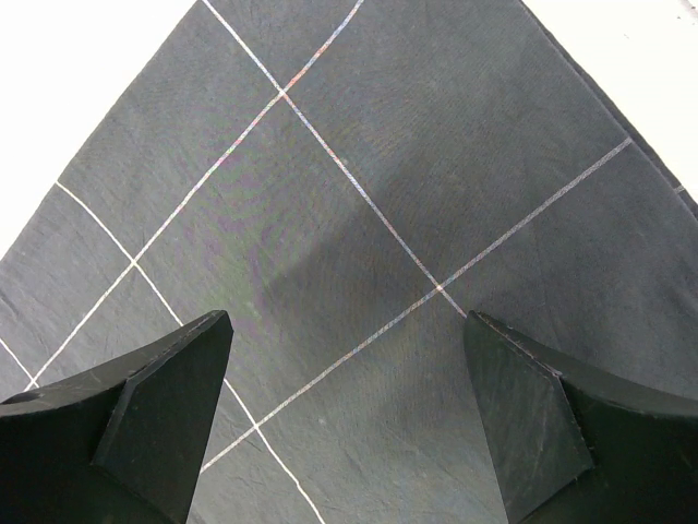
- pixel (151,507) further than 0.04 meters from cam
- yes
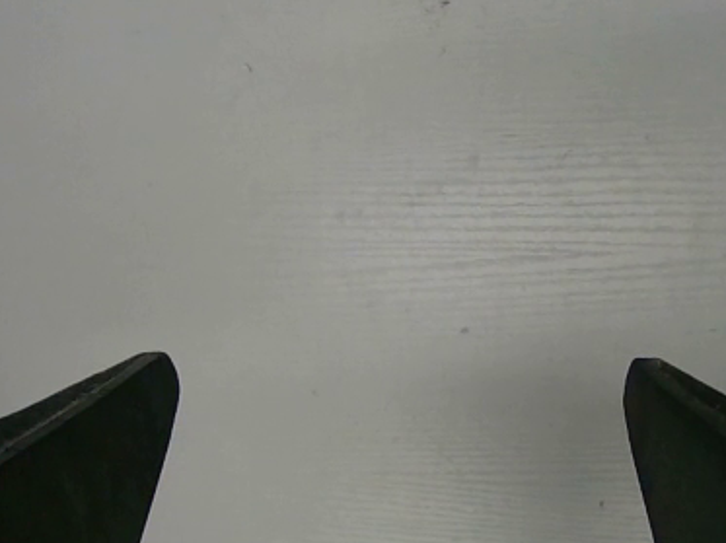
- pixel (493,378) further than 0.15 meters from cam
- yes
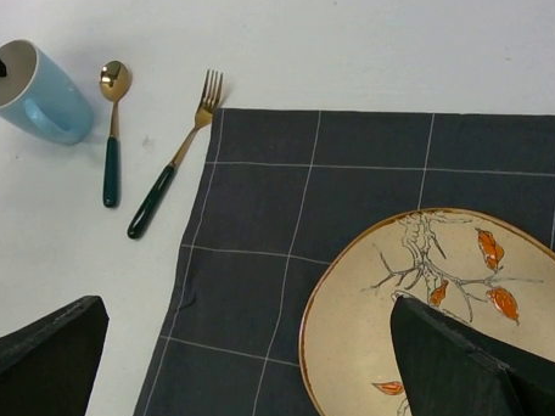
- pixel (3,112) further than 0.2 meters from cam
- yes
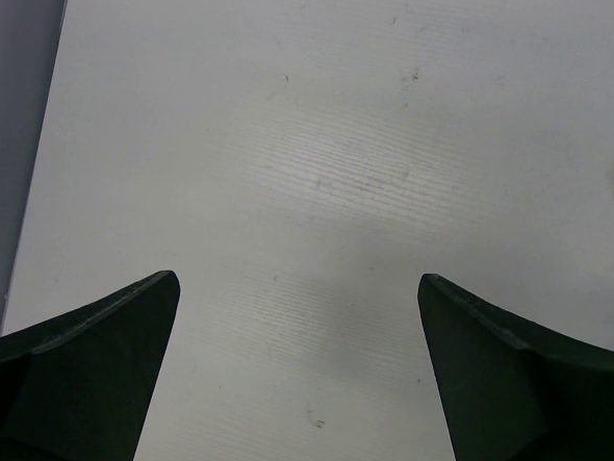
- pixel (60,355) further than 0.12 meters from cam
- no
